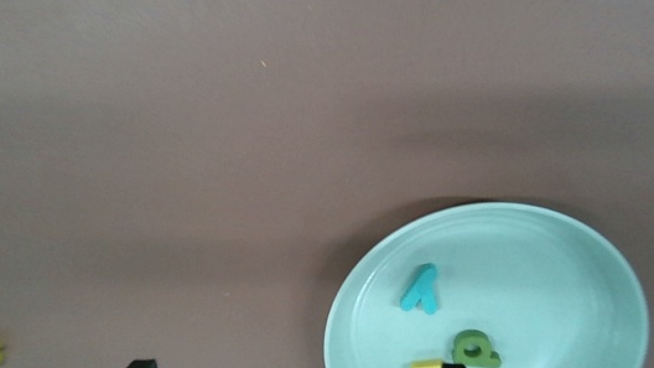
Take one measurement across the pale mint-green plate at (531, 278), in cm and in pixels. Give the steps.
Actual size ≈ 19.6 cm
Opposite edges: (326, 359), (644, 305)
Size in pixels = √((644 - 326)² + (359 - 305)²) = 323 px
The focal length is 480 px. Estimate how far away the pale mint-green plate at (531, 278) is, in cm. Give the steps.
Distance from the camera = focal length × actual size / size in pixels = 480 × 19.6 / 323 = 29.1 cm
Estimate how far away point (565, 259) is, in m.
0.297
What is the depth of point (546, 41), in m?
0.263
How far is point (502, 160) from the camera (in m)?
0.286
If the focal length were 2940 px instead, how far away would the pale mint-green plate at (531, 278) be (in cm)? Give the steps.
Distance from the camera = focal length × actual size / size in pixels = 2940 × 19.6 / 323 = 178.4 cm
